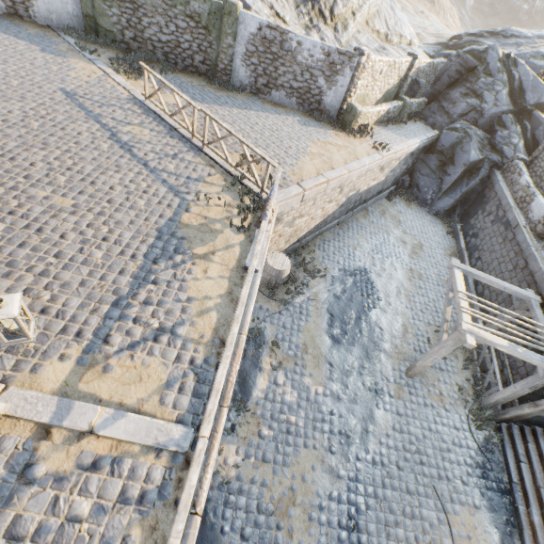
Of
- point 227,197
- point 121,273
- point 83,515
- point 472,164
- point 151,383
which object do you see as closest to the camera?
point 83,515

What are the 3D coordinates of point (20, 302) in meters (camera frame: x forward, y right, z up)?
(3.16, -2.55, -0.31)

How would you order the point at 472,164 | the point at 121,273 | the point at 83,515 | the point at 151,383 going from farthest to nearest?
the point at 472,164
the point at 121,273
the point at 151,383
the point at 83,515

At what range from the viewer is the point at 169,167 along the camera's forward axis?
9.28 metres

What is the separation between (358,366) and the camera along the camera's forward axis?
33.1 feet

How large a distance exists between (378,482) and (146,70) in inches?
585

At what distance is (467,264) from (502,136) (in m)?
8.39

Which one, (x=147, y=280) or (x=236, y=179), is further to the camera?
(x=236, y=179)

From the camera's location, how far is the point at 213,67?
47.4 feet

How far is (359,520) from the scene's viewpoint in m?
7.33

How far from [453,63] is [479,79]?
12.1ft

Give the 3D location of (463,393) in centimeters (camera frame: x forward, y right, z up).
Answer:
(1038, 673, -427)

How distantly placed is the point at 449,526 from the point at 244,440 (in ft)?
18.6

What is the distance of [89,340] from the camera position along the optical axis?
5381mm

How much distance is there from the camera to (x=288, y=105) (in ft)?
49.6

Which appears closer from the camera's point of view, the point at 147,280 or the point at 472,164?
the point at 147,280

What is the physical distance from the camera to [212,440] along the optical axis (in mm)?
4809

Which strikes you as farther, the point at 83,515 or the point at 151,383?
the point at 151,383

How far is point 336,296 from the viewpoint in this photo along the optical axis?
12.0 meters

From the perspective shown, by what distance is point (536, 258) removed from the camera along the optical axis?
1128cm

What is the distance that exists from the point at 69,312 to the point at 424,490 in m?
9.68

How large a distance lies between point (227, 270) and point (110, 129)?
672 centimetres

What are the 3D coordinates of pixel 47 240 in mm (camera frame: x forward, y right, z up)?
(6515, -4709, 667)
